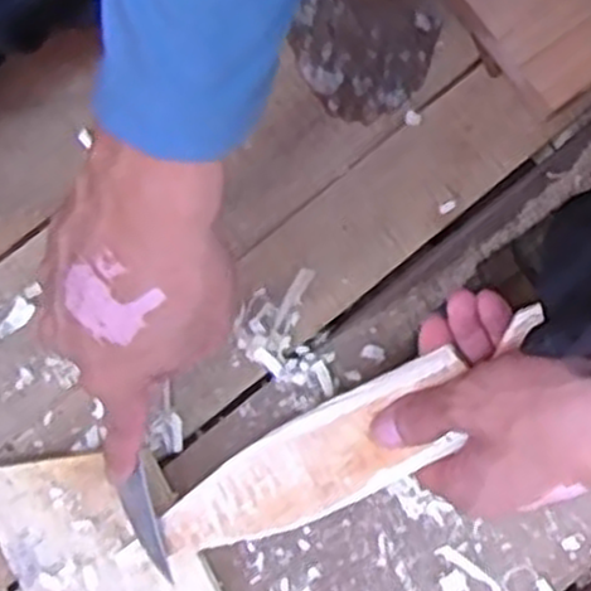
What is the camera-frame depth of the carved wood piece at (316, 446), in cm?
46.0
